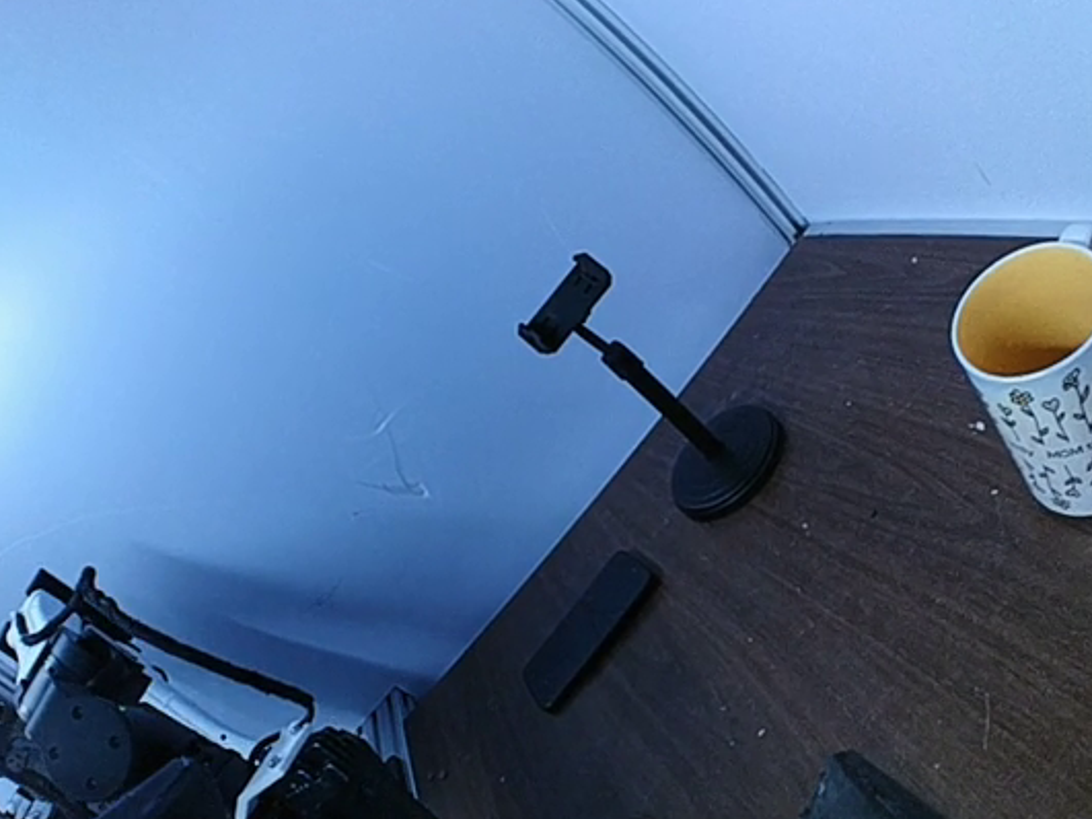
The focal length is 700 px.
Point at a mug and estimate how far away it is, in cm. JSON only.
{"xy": [1043, 344], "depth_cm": 28.7}
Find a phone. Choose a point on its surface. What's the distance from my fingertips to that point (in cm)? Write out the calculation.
Where the fingertips would meet: at (515, 807), depth: about 9.2 cm
Phone: at (624, 583), depth: about 57.4 cm
Forward = object depth - fingertip depth = 57.4 - 9.2 = 48.2 cm
Right of the fingertips: about 10.0 cm
Down from the fingertips: about 7.2 cm
Straight-line distance = sqrt(forward^2 + right^2 + down^2) = sqrt(48.2^2 + 10.0^2 + 7.2^2) = 49.8 cm
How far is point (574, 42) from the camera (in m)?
0.669
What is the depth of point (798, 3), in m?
0.456
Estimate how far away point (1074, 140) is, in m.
0.341
